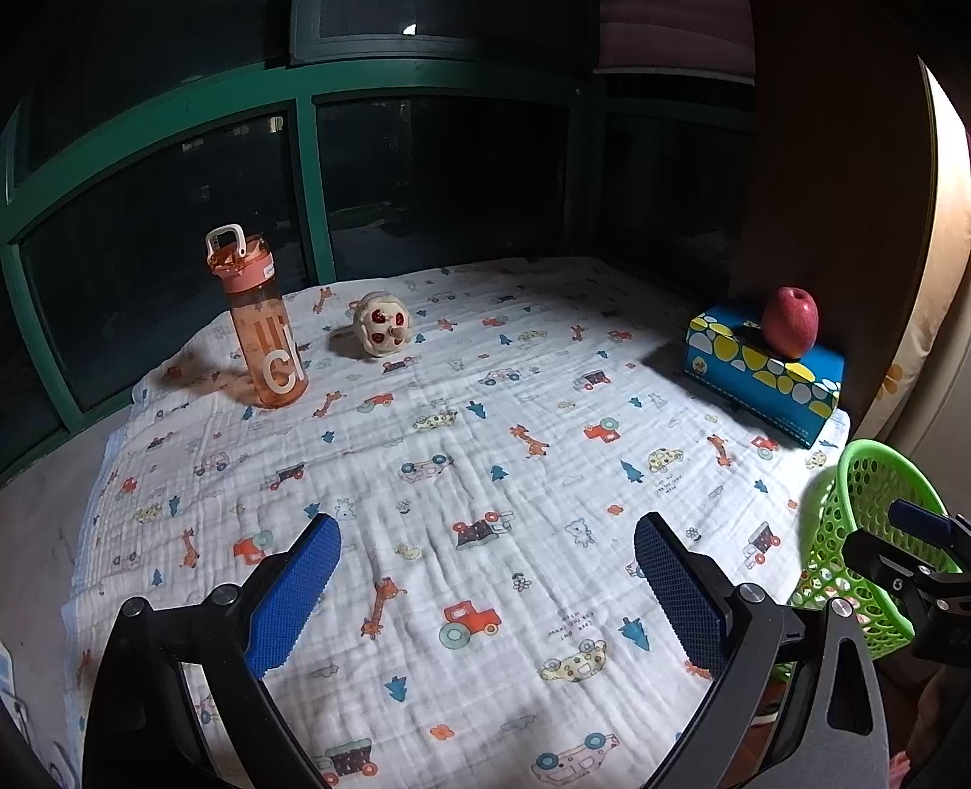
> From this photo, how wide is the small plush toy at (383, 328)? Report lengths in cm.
8.0 cm
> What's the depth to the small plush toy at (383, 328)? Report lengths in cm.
47.8 cm
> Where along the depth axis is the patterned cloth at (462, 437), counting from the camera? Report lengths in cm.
38.8 cm
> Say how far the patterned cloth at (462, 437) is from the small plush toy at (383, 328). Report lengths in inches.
7.9 in
